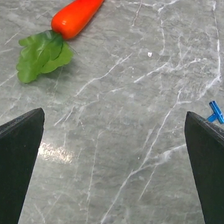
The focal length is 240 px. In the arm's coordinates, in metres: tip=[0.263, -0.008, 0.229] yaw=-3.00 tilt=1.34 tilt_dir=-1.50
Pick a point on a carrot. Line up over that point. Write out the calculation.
Carrot: at (81, 6)
Spot straight below the gripper: (74, 165)
Gap right in the image ≈ -0.019 m, ignoring height (the point only appears right of the landing spot because of the viewpoint)
Gap up in the image ≈ 0.253 m
Image right, in the arm's axes = (cos(yaw), sin(yaw)) = (cos(-3.00), sin(-3.00)) = (-0.990, -0.141)
Image up, in the arm's axes = (-sin(yaw), cos(yaw)) = (0.141, -0.990)
Move = gap right × image right + gap up × image up = -0.019 × (-0.990, -0.141) + 0.253 × (0.141, -0.990) = (0.054, -0.248) m
Target = tip + move = (0.263, -0.008) + (0.054, -0.248) = (0.317, -0.256) m
Length of the move = √(0.054² + (-0.248)²) = 0.254 m
Lined up before the move (within 0.02 m)? 0.254 ≥ 0.02, so no
